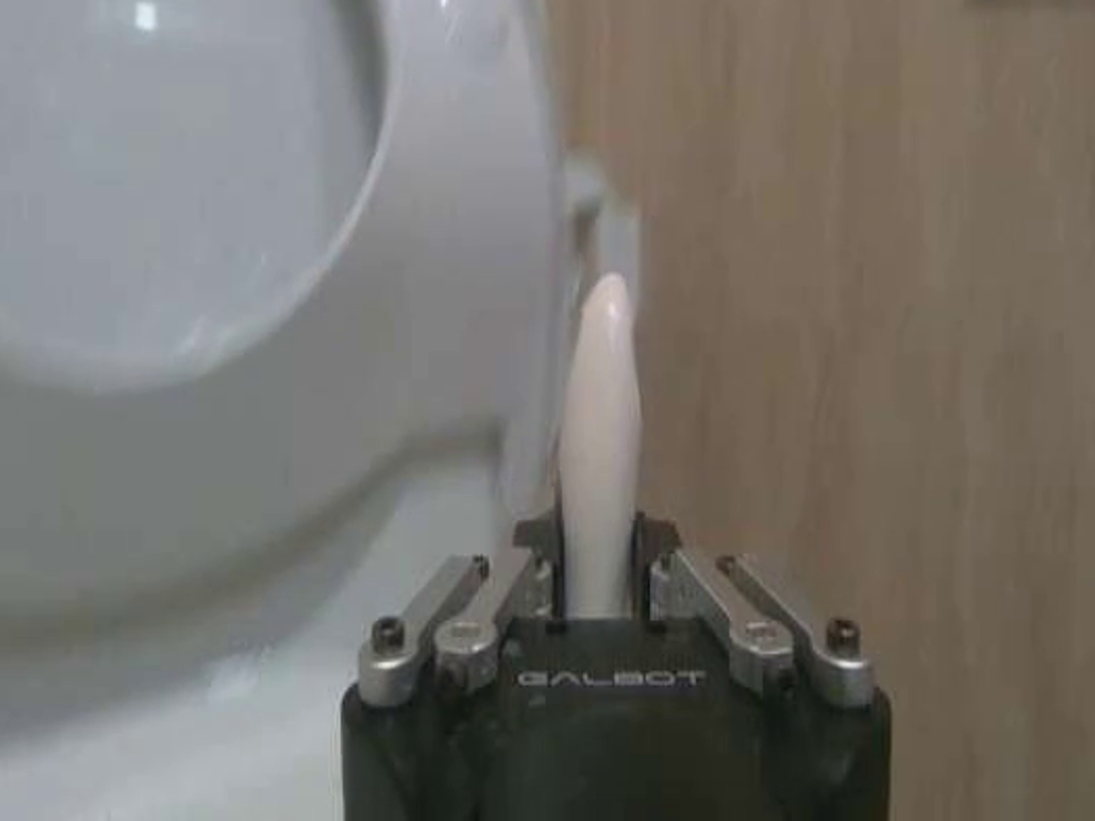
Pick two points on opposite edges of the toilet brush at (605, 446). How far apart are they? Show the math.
Actual span ≈ 2.1 cm
Opposite edges: (561, 446), (640, 446)
Apparent span = 640 - 561 = 79 px
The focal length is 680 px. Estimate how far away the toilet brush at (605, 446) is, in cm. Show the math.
Distance from the camera = focal length · actual span / apparent span = 680 · 2.1 / 79 = 18.1 cm
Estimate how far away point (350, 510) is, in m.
0.300
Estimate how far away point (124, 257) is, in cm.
28.4
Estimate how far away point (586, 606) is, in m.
0.172
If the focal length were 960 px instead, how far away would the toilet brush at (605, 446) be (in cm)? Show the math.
Distance from the camera = focal length · actual span / apparent span = 960 · 2.1 / 79 = 25.5 cm
